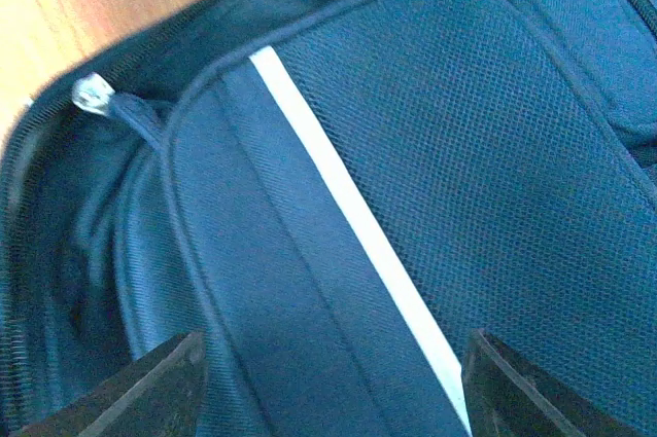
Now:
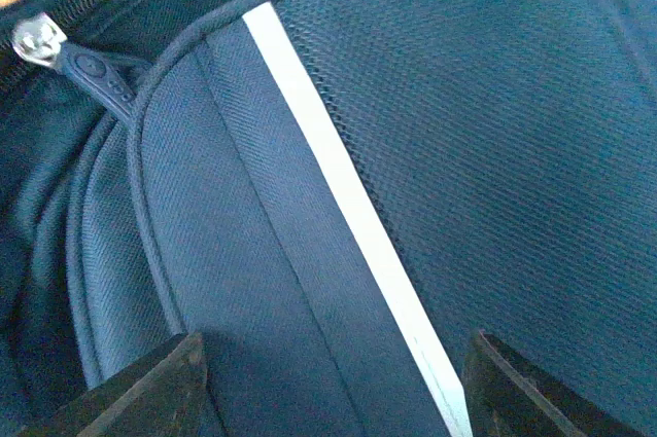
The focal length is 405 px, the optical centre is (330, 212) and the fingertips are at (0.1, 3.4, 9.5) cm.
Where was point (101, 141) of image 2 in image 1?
[141, 167]
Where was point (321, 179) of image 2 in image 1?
[323, 185]
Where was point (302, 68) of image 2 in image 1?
[300, 95]
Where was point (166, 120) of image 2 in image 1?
[193, 147]
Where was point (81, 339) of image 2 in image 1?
[128, 326]
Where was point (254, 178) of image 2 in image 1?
[267, 187]
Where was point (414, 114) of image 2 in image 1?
[393, 127]
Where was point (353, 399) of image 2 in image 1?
[366, 375]
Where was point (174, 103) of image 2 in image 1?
[199, 133]
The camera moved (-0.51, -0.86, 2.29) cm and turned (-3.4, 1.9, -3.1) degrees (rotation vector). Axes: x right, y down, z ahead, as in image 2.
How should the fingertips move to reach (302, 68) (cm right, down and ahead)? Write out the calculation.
Match in image 1: (300, 95)
Lens distortion: small
With the camera's turn undone = (300, 95) rotated by (3.4, -1.9, 3.1) degrees = (293, 66)
Disparity in x = 293 - 302 = -9 px, too small to triangulate
Depth ≈ 11.4 cm
Right of the camera = (x - centre x) * depth / focal length = (302 - 330) * 11.4 / 405 = -0.8 cm
Down from the camera = (y - centre y) * depth / focal length = (68 - 212) * 11.4 / 405 = -4.1 cm
From the fingertips = (right, down, depth) - fingertips = (-0.8, -4.1, 11.4) - (0.1, 3.4, 9.5) = (-0.9, -7.5, 1.9) cm
Would the fingertips close on that exact spot? no
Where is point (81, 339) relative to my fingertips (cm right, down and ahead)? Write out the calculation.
Match in image 1: (128, 326)
Lens distortion: small
With the camera's turn undone = (128, 326) rotated by (3.4, -1.9, 3.1) degrees = (109, 291)
Disparity in y = 291 - 339 = -48 px
Pixels from centre = 291 - 212 = 79 px
Depth = (focal length * move down - pixels from centre * move ahead) / disparity = (405 * (-0.86) - 79 * 2.29) / (-48) = (-348.3 - 180.91) / (-48) = -529.21 / (-48) = 11.0 cm
Right of the camera = (x - centre x) * depth / focal length = (81 - 330) * 11.0 / 405 = -6.8 cm
Down from the camera = (y - centre y) * depth / focal length = (339 - 212) * 11.0 / 405 = 3.4 cm
From the fingertips = (right, down, depth) - fingertips = (-6.8, 3.4, 11.0) - (0.1, 3.4, 9.5) = (-6.9, 0.0, 1.5) cm
Would the fingertips close on that exact spot? no
